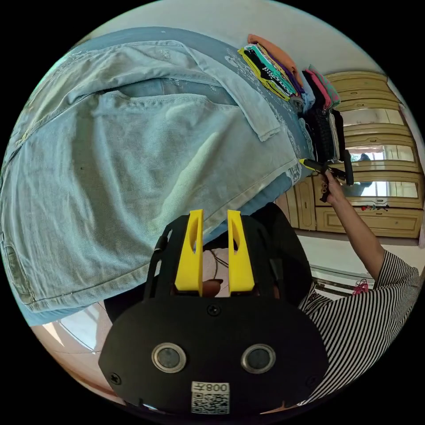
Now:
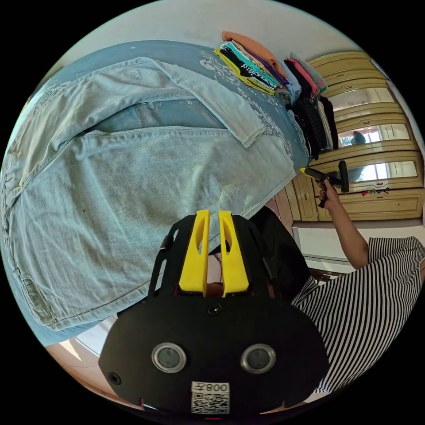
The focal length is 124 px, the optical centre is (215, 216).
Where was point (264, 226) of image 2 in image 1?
[272, 224]
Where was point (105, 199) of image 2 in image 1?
[109, 162]
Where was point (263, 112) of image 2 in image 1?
[278, 114]
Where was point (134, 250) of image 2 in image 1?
[131, 226]
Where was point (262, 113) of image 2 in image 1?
[277, 115]
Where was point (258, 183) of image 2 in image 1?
[271, 178]
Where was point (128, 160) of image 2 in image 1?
[143, 126]
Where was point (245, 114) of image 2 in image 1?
[262, 111]
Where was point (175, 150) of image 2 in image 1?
[195, 126]
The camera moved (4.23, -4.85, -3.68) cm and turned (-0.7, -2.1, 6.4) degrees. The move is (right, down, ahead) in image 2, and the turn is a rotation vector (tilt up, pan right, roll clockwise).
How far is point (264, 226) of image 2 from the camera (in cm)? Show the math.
In image 1: (272, 224)
Lens distortion: small
Without the rotation = (272, 224) rotated by (0.7, 2.1, -6.4) degrees = (278, 216)
Shift in x = 278 - 264 = 14 px
Pixels from centre = 278 - 215 = 63 px
Depth = (focal length * move right - pixels from centre * move ahead) / shift = (124 * 4.23 - 63 * (-3.68)) / 14 = (524.52 - (-231.84)) / 14 = 756.36 / 14 = 54.0 cm
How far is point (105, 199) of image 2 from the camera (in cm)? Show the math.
In image 1: (109, 162)
Lens distortion: too large to triangulate
Depth by eye: about 22.7 cm
